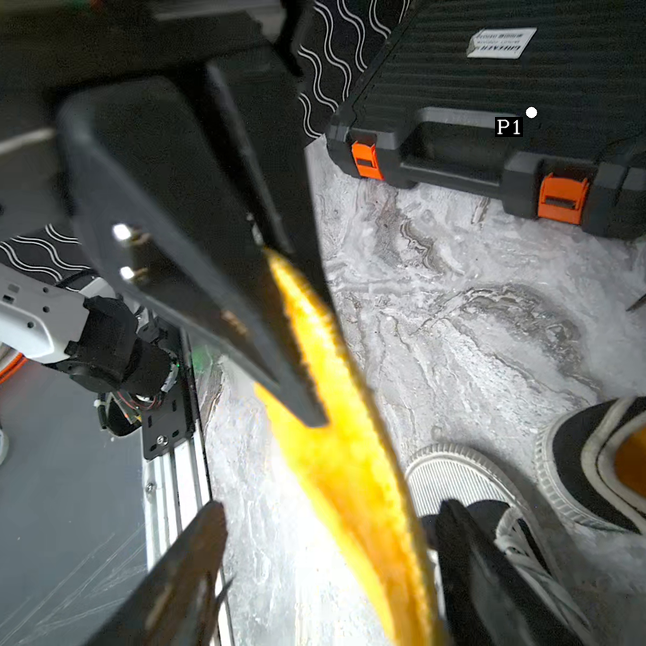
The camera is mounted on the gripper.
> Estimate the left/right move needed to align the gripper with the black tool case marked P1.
Right by 18.6cm.
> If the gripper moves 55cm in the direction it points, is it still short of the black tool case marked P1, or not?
No.
